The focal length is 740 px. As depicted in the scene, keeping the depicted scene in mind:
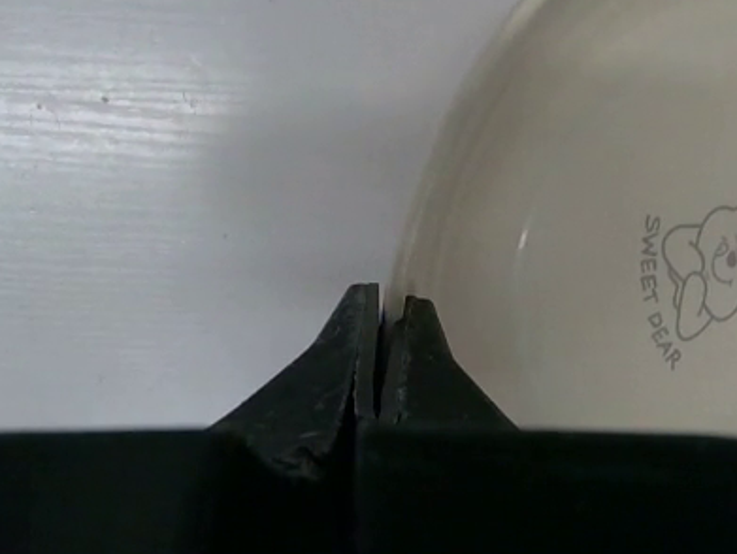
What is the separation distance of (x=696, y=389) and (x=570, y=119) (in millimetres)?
87

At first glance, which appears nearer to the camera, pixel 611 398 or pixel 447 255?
pixel 447 255

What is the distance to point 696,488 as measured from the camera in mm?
32

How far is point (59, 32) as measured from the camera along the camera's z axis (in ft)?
0.845

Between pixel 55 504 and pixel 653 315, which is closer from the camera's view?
pixel 55 504

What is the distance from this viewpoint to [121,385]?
0.931 feet

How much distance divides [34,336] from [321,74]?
140mm

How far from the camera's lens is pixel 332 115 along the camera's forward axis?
279 millimetres

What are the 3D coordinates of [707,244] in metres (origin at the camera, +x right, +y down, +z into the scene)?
(0.086, -0.008, 0.181)

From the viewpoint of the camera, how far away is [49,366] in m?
0.278

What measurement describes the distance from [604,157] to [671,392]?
0.232 ft

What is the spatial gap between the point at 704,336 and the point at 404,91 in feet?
0.480

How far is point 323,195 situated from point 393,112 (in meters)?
0.042

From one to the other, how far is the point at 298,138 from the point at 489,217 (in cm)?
13.4

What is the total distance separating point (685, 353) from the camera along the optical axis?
7.53 inches

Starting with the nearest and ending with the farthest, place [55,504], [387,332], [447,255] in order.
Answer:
[55,504] < [387,332] < [447,255]

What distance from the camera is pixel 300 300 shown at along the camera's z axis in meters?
0.289

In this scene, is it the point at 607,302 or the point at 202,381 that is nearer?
the point at 607,302

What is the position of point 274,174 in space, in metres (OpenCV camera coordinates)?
(-0.035, -0.039, 0.279)

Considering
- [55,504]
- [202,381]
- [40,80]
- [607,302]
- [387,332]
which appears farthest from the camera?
[202,381]

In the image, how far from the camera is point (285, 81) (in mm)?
274

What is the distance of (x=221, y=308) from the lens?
0.285 m

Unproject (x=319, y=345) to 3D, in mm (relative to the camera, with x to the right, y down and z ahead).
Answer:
(-7, 10, 112)
